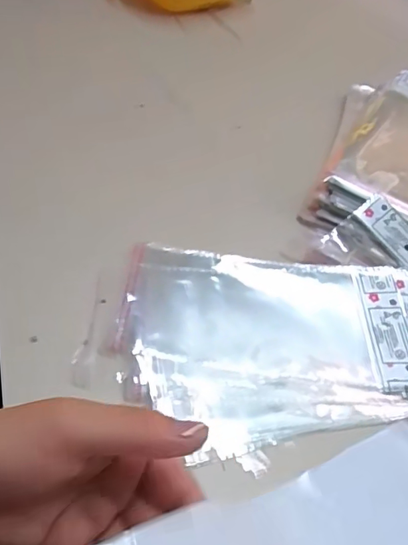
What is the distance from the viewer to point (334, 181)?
1.432 ft

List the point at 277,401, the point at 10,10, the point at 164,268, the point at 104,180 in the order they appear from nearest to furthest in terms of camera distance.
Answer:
the point at 277,401 < the point at 164,268 < the point at 10,10 < the point at 104,180

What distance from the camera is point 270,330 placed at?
36.7 cm

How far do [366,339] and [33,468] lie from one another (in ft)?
0.83

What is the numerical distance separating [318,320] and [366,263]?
6.8 centimetres

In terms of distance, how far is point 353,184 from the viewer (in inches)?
16.95

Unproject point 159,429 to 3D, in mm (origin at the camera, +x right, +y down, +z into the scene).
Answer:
(-19, 65, 208)

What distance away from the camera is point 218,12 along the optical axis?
2.363 feet

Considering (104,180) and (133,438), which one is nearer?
(133,438)

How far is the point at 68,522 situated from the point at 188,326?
0.506 feet

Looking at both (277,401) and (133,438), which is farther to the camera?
(277,401)

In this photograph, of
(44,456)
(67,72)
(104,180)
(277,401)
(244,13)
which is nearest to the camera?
(44,456)

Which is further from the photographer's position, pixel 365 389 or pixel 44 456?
pixel 365 389

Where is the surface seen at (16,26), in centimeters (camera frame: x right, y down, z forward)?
(-37.4, -49.2, 94.6)

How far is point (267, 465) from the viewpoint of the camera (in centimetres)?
31.0

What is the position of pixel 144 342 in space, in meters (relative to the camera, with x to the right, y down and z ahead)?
(-0.041, 0.048, 0.344)

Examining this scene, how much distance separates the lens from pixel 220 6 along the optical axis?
27.94 inches

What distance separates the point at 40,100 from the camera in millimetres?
1136

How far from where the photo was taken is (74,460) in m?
0.21

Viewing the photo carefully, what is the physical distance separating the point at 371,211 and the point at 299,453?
0.688 ft

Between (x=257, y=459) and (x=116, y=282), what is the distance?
0.16 m

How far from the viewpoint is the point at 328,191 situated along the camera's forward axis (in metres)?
0.44

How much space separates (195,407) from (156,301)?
0.08 m
